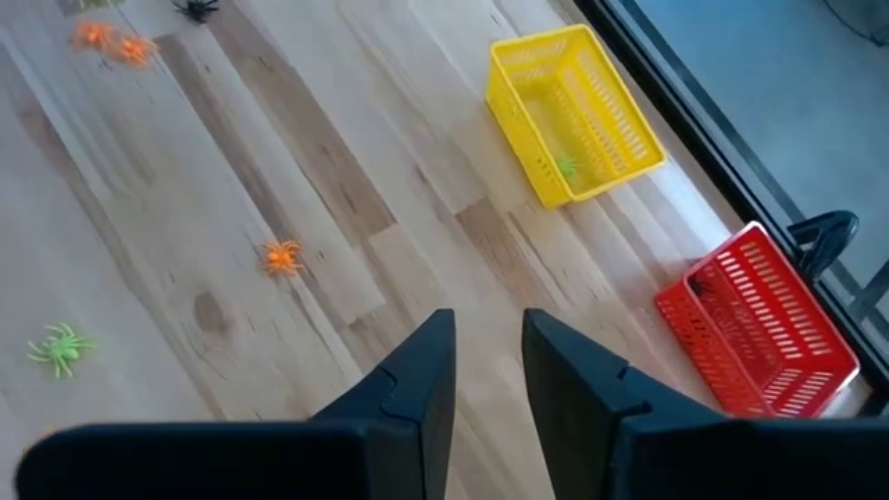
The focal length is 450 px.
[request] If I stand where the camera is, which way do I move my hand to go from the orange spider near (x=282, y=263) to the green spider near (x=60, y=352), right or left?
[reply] Left.
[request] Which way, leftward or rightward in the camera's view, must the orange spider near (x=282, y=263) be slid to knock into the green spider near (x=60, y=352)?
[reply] Leftward.
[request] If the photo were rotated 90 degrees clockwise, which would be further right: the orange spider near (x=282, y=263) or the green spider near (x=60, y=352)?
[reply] The orange spider.
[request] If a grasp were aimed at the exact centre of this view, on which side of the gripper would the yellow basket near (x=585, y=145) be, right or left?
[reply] Right.
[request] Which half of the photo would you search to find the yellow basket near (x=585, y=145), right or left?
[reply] Right.
